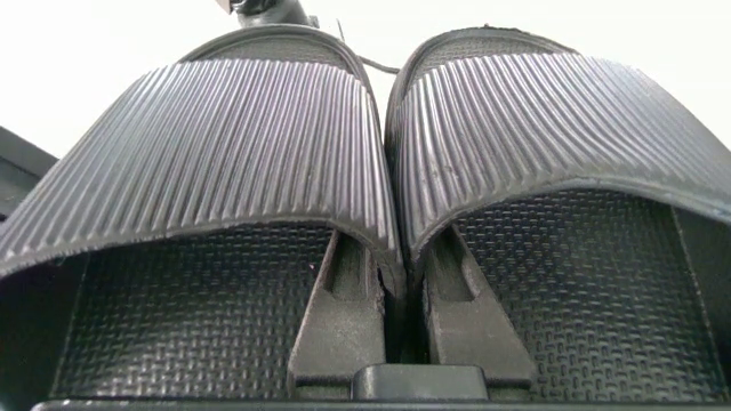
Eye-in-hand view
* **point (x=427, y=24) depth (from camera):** 92 cm
